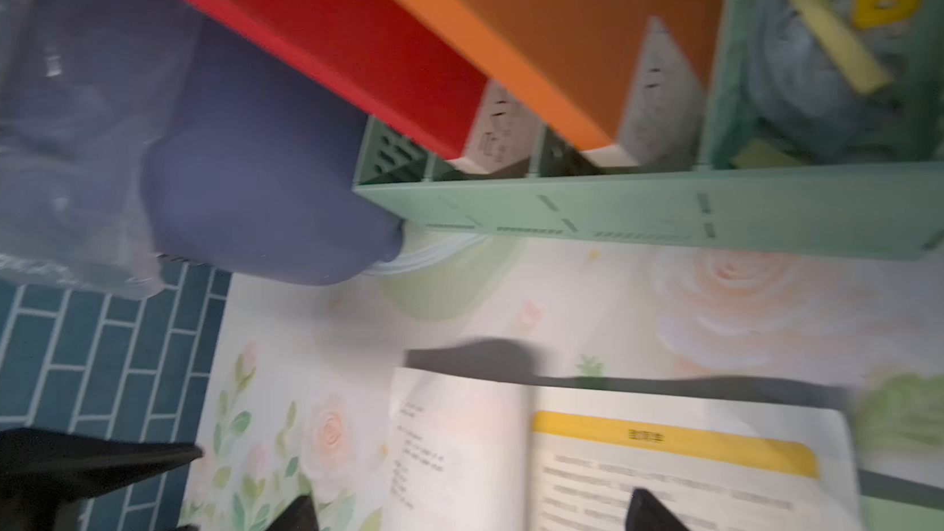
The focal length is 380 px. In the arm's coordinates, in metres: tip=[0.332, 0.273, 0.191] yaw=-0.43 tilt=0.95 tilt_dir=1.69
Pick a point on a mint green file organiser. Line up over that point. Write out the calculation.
Mint green file organiser: at (885, 211)
Going straight down, the gripper lands at: (633, 452)
Gap right in the image ≈ 0.115 m
Gap up in the image ≈ 0.091 m
Image right, in the arm's axes = (cos(yaw), sin(yaw)) = (cos(-0.43), sin(-0.43)) = (0.909, -0.417)
Image up, in the arm's axes = (-sin(yaw), cos(yaw)) = (0.417, 0.909)
Move = gap right · image right + gap up · image up = 0.115 · (0.909, -0.417) + 0.091 · (0.417, 0.909) = (0.142, 0.035) m
Goal = tip + move = (0.332, 0.273) + (0.142, 0.035) = (0.474, 0.308) m
Distance to move = √(0.142² + 0.035²) = 0.146 m
Lined up to begin with (within 0.02 m)? 0.146 ≥ 0.02, so no
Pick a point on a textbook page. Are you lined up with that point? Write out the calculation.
Textbook page: at (746, 467)
Going straight down, the gripper lands at: (633, 452)
Gap right in the image ≈ 0.054 m
Gap up in the image ≈ -0.004 m
Image right, in the arm's axes = (cos(yaw), sin(yaw)) = (cos(-0.43), sin(-0.43)) = (0.909, -0.417)
Image up, in the arm's axes = (-sin(yaw), cos(yaw)) = (0.417, 0.909)
Move = gap right · image right + gap up · image up = 0.054 · (0.909, -0.417) + (-0.004) · (0.417, 0.909) = (0.047, -0.026) m
Goal = tip + move = (0.332, 0.273) + (0.047, -0.026) = (0.379, 0.247) m
Distance to move = √(0.047² + (-0.026)²) = 0.054 m
Lined up (within 0.02 m)? 0.054 ≥ 0.02, so no
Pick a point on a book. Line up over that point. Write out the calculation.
Book: at (518, 467)
Going straight down, the gripper lands at: (633, 452)
Gap right in the image ≈ -0.076 m
Gap up in the image ≈ -0.013 m
Image right, in the arm's axes = (cos(yaw), sin(yaw)) = (cos(-0.43), sin(-0.43)) = (0.909, -0.417)
Image up, in the arm's axes = (-sin(yaw), cos(yaw)) = (0.417, 0.909)
Move = gap right · image right + gap up · image up = -0.076 · (0.909, -0.417) + (-0.013) · (0.417, 0.909) = (-0.075, 0.020) m
Goal = tip + move = (0.332, 0.273) + (-0.075, 0.020) = (0.257, 0.293) m
Distance to move = √((-0.075)² + 0.020²) = 0.078 m
Lined up to begin with (within 0.02 m)? 0.078 ≥ 0.02, so no
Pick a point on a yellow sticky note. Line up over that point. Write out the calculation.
Yellow sticky note: at (867, 76)
Going straight down, the gripper lands at: (633, 452)
Gap right in the image ≈ 0.136 m
Gap up in the image ≈ 0.174 m
Image right, in the arm's axes = (cos(yaw), sin(yaw)) = (cos(-0.43), sin(-0.43)) = (0.909, -0.417)
Image up, in the arm's axes = (-sin(yaw), cos(yaw)) = (0.417, 0.909)
Move = gap right · image right + gap up · image up = 0.136 · (0.909, -0.417) + 0.174 · (0.417, 0.909) = (0.196, 0.101) m
Goal = tip + move = (0.332, 0.273) + (0.196, 0.101) = (0.528, 0.374) m
Distance to move = √(0.196² + 0.101²) = 0.220 m
Lined up to begin with (within 0.02 m)? 0.220 ≥ 0.02, so no
